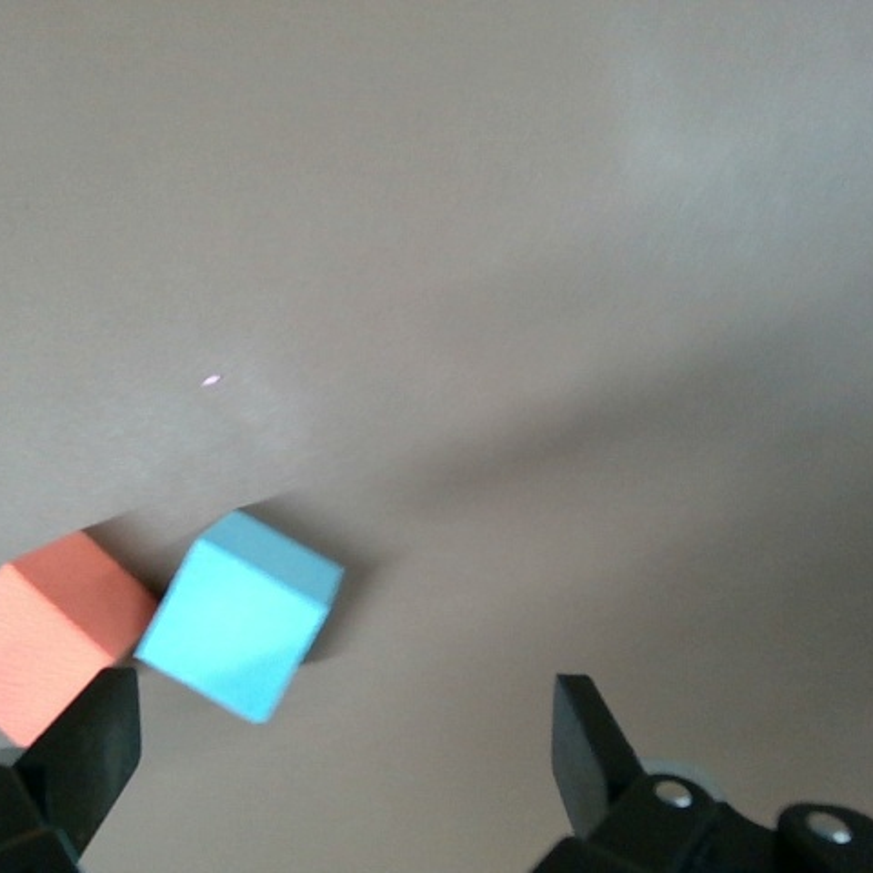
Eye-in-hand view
Question: Straight-line check: does the pink block at (60,613) lie more than 100 mm from the fingertips?
Answer: Yes

Question: The gripper should line up with the light blue block at (242,613); which way should it move sideways?
Answer: Left

Question: Would going 52 mm forward take the gripper's fingertips beyond the light blue block at (242,613)?
Answer: No

